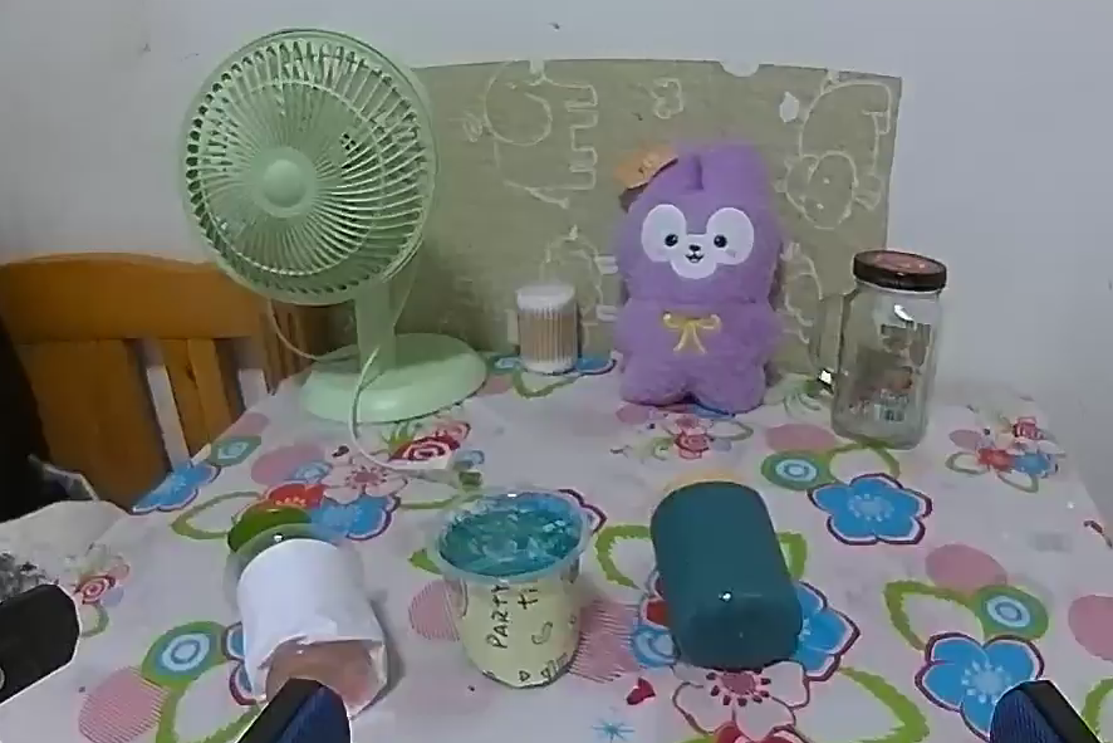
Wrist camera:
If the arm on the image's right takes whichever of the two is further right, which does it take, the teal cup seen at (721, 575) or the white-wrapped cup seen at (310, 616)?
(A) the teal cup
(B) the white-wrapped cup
A
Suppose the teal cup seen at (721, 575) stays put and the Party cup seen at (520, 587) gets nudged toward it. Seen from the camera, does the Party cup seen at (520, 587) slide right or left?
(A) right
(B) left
A
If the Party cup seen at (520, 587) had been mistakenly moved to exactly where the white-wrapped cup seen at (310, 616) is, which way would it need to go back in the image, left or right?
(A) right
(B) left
A
